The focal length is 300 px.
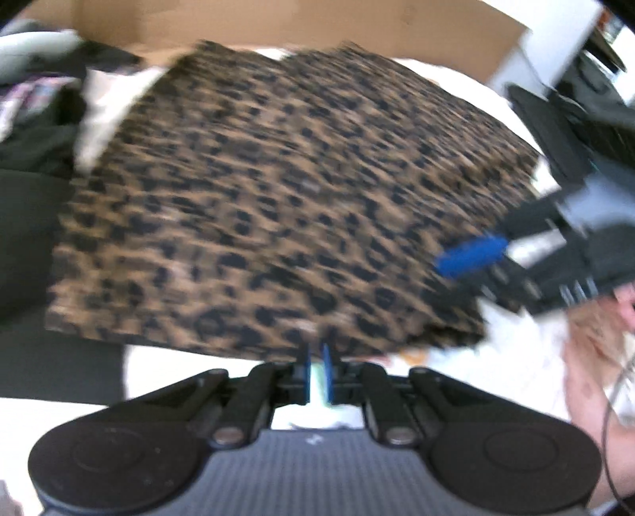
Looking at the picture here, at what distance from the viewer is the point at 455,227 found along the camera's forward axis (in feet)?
0.87

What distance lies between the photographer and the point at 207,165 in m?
0.25

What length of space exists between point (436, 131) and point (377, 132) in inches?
3.94

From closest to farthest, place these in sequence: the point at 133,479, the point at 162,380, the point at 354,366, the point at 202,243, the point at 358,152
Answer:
the point at 133,479, the point at 354,366, the point at 162,380, the point at 202,243, the point at 358,152

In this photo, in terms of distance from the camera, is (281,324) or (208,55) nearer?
(281,324)

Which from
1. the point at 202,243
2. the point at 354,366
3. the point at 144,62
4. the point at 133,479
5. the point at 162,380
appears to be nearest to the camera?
the point at 133,479

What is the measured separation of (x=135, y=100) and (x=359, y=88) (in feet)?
0.93

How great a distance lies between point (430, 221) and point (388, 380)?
214 millimetres

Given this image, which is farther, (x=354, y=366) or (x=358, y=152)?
(x=358, y=152)

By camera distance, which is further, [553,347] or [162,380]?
[553,347]

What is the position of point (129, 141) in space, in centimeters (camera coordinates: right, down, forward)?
(-18.9, -13.8, 22.6)

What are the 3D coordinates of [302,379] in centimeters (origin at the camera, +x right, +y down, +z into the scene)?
(-0.5, 3.5, 9.5)

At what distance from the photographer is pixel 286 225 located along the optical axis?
24.1 cm

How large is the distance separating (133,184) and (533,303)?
312mm

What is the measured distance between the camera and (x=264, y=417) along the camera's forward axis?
0.07m

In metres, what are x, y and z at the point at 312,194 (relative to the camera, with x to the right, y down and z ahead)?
(-0.003, -0.075, 0.254)

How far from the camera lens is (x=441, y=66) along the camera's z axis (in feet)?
1.47

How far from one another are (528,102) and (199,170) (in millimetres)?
689

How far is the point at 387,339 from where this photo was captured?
21.4cm

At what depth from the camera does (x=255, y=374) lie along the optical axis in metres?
0.09

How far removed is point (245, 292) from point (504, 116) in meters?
0.58

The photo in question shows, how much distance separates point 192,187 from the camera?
0.779ft

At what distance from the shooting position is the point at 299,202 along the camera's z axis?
25.0 cm
